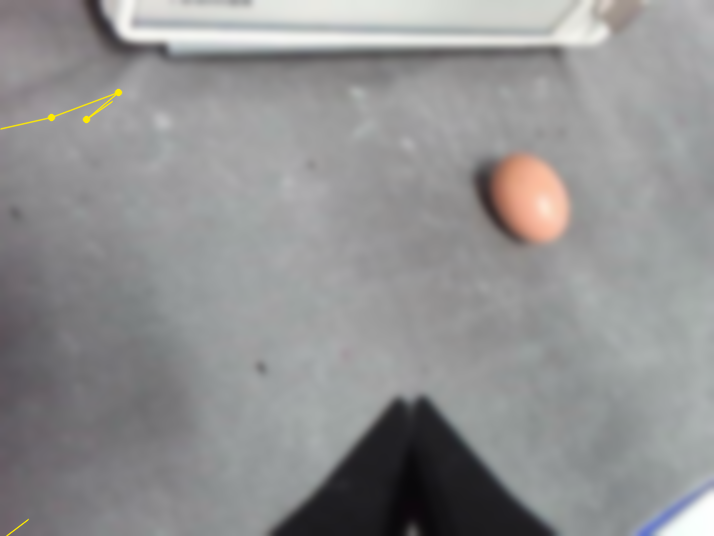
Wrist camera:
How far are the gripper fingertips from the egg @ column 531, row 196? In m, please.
0.303 m.

